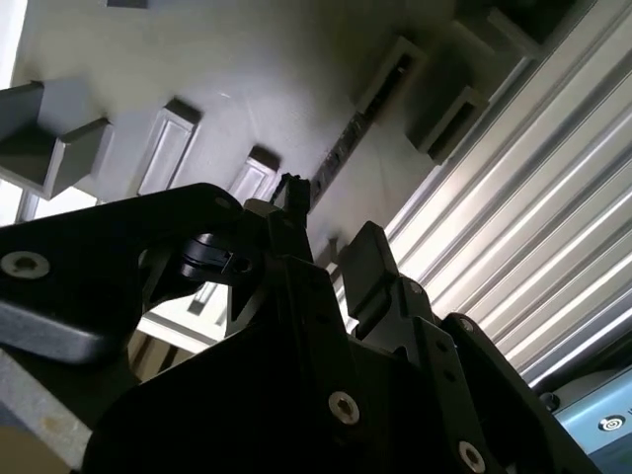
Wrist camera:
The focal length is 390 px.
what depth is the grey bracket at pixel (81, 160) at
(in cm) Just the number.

19.5

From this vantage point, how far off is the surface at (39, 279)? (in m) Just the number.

0.064

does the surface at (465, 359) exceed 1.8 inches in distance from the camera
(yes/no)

Yes

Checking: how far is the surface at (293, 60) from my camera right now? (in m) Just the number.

0.186

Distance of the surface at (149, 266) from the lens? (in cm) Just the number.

8.7

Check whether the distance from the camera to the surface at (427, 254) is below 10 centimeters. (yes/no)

No

